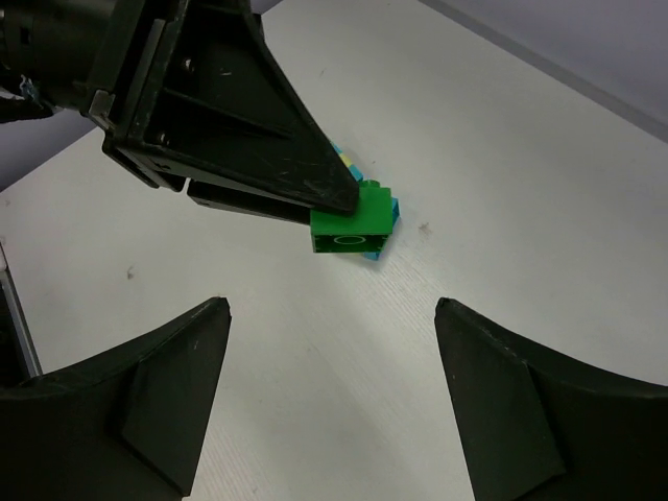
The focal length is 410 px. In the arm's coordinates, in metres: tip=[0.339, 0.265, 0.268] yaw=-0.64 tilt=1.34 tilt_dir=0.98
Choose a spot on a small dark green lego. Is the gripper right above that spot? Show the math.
Small dark green lego: pixel (362, 232)
Where the gripper would land: (385, 401)
Error right in the picture ≈ 0.013 m (as if seen from straight overhead; perspective puts the point's pixel left of the landing spot)
Error up in the picture ≈ 0.028 m
Picture right, in the arm's axes = (cos(yaw), sin(yaw)) = (cos(-0.64), sin(-0.64)) = (0.802, -0.597)
Picture up, in the arm's axes = (-sin(yaw), cos(yaw)) = (0.597, 0.802)
Move = error right * picture right + error up * picture up = 0.013 * (0.802, -0.597) + 0.028 * (0.597, 0.802) = (0.027, 0.015) m
Goal = tip + move = (0.339, 0.265) + (0.027, 0.015) = (0.366, 0.280) m
Length of the move = sqrt(0.027^2 + 0.015^2) = 0.031 m
Lined up (within 0.02 m)? 0.031 >= 0.02, so no
